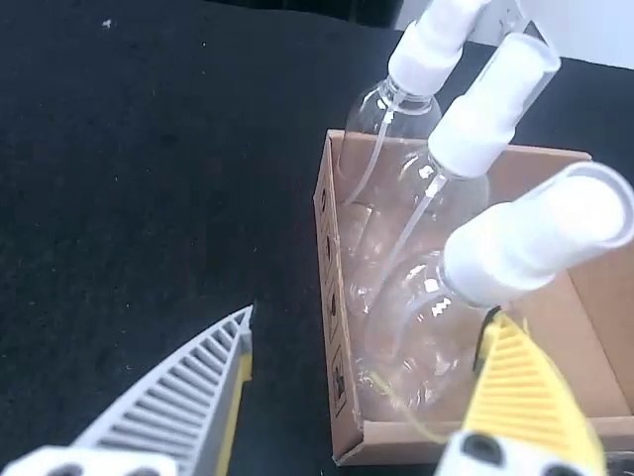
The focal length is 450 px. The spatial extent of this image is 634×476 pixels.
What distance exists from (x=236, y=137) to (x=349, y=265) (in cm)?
12.8

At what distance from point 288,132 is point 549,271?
223 millimetres

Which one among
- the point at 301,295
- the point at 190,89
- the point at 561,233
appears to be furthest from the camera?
the point at 190,89

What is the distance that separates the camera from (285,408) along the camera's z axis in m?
0.201

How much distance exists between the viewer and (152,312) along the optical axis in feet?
0.717

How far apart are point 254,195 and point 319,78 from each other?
0.131 metres

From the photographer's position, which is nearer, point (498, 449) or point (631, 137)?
point (498, 449)

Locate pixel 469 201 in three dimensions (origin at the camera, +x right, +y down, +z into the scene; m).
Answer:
(0.060, -0.011, 0.167)

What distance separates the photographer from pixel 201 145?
0.290 metres

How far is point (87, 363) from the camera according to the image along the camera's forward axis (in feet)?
0.659

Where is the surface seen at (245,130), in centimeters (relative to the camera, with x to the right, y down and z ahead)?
(-4.1, -6.9, 30.4)

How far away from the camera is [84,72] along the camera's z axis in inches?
12.42

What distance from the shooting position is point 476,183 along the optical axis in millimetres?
161

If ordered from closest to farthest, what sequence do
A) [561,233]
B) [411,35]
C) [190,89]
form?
[561,233]
[411,35]
[190,89]

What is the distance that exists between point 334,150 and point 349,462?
5.61 inches

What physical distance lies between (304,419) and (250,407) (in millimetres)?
25

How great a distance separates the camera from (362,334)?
0.209 m

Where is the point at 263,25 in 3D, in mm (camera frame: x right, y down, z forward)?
(-36, -174, 381)

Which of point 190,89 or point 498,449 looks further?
point 190,89

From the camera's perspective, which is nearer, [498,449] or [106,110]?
[498,449]

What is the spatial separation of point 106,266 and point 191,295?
0.152ft

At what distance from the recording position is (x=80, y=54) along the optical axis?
0.327m

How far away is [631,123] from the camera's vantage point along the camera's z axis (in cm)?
38.2
